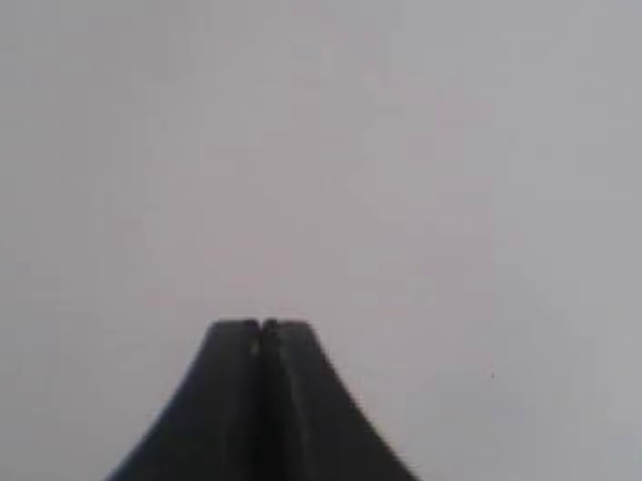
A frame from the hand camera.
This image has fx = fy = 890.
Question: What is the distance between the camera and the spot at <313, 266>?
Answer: 25.1 inches.

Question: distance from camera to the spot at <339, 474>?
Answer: 3.2 inches.

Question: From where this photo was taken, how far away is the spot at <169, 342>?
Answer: 25.2 inches.

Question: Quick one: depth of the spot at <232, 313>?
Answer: 25.3 inches.

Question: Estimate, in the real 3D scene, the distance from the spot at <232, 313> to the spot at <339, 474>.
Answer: 22.2 inches.

